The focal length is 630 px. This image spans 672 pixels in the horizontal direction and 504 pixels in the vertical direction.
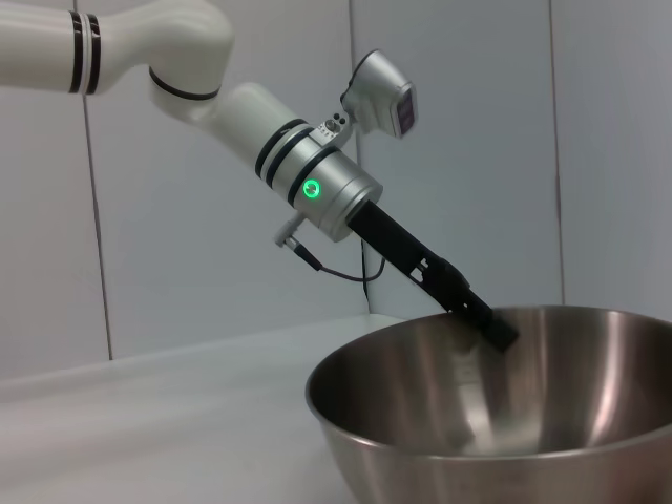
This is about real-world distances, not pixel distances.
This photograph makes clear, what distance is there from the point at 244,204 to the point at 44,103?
0.29m

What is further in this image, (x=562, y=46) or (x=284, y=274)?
(x=284, y=274)

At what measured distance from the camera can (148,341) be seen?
90.4cm

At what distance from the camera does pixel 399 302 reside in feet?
3.26

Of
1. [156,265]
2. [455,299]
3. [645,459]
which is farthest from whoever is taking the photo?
[156,265]

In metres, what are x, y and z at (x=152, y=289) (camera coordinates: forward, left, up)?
(0.900, 0.268, -0.050)

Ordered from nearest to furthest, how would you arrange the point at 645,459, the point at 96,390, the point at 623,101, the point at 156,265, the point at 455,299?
the point at 645,459, the point at 455,299, the point at 623,101, the point at 96,390, the point at 156,265

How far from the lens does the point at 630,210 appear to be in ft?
2.08

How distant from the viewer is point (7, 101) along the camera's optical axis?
80.1 cm

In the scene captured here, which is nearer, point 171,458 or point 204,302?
point 171,458

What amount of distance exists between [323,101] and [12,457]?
2.165 ft

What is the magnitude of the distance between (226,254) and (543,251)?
457 mm

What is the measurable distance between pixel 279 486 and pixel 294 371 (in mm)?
299

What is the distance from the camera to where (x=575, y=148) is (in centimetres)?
68.3

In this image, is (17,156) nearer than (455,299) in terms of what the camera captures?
No

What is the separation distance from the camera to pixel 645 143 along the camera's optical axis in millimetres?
613

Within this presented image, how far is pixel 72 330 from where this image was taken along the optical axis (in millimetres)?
858

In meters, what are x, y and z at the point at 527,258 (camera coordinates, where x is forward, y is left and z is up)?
(0.757, -0.219, -0.006)

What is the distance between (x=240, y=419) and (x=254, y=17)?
600 mm

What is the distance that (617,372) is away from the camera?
44.6 centimetres

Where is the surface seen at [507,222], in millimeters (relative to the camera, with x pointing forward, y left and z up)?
(777, -201, 38)

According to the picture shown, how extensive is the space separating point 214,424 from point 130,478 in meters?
0.12

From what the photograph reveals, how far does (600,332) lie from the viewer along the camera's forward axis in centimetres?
45.8
